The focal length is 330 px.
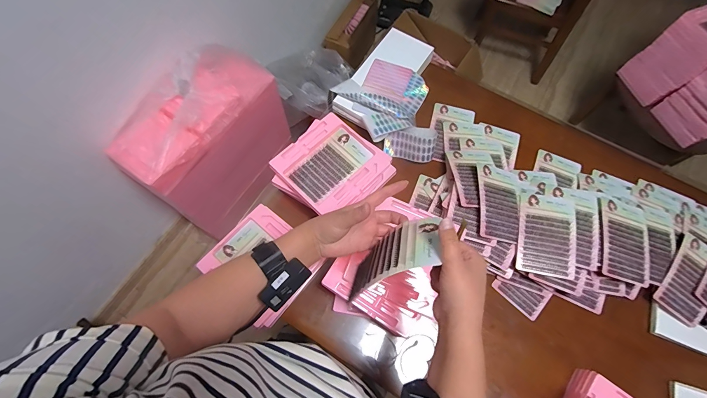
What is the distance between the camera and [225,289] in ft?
1.449

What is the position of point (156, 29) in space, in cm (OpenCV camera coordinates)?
(-52.9, -45.6, 88.7)

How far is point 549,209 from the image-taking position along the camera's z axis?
0.717 m

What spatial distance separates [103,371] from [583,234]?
81.5cm

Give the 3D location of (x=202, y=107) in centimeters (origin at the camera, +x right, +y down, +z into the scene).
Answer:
(-45.7, -27.8, 100.2)

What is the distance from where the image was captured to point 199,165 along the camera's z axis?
3.511ft

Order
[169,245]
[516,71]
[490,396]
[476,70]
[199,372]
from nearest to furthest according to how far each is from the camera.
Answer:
[199,372] < [490,396] < [169,245] < [476,70] < [516,71]

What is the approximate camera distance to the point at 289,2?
1.407 metres

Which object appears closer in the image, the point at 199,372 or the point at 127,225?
the point at 199,372

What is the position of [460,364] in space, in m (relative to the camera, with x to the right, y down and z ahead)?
(0.117, 0.182, 0.363)

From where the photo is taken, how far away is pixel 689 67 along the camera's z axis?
119.1 cm

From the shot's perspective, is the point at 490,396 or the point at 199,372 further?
the point at 490,396

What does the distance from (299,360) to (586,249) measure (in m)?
0.625

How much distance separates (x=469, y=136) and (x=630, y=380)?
63.0 centimetres

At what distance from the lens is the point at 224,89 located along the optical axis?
1061 mm

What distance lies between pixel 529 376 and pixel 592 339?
16.6 centimetres

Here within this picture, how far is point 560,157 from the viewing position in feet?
2.800

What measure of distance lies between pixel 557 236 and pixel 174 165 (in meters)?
1.013

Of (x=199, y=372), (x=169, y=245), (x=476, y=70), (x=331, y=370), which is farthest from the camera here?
(x=476, y=70)

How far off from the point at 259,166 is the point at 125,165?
0.558 m

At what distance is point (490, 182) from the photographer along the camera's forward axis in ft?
2.383

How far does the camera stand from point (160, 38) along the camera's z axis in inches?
36.46
